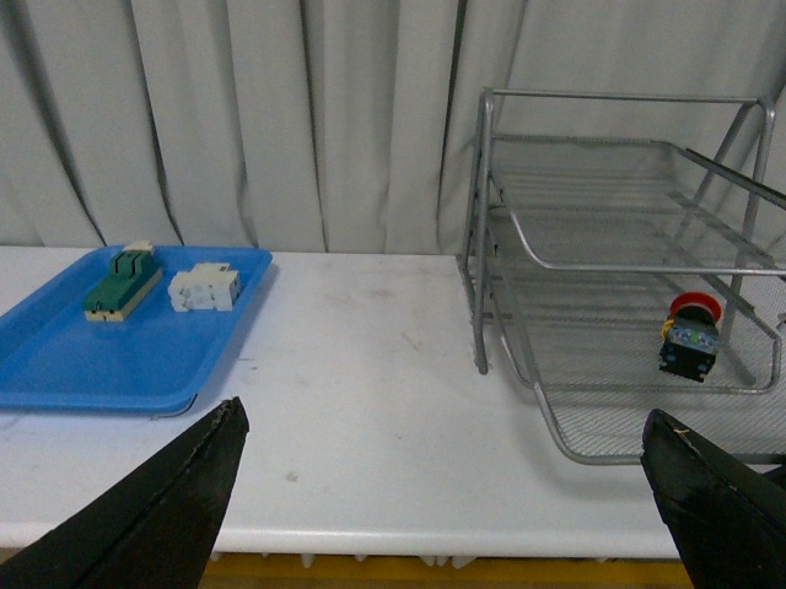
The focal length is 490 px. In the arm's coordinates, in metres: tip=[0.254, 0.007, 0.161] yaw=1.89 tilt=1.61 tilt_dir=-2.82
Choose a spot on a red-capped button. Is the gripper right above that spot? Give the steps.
Red-capped button: pixel (690, 333)
Where the gripper would land: below the picture
Error right in the picture ≈ 0.226 m
Error up in the picture ≈ 0.241 m
Picture right, in the arm's axes = (cos(yaw), sin(yaw)) = (cos(1.89), sin(1.89)) = (-0.314, 0.949)
Picture up, in the arm's axes = (-sin(yaw), cos(yaw)) = (-0.949, -0.314)
Move = error right · picture right + error up · picture up = 0.226 · (-0.314, 0.949) + 0.241 · (-0.949, -0.314) = (-0.300, 0.139) m
Target = tip + move = (0.254, 0.007) + (-0.300, 0.139) = (-0.046, 0.146) m
Length of the move = √((-0.300)² + 0.139²) = 0.331 m
Lined up (within 0.02 m)? 0.331 ≥ 0.02, so no
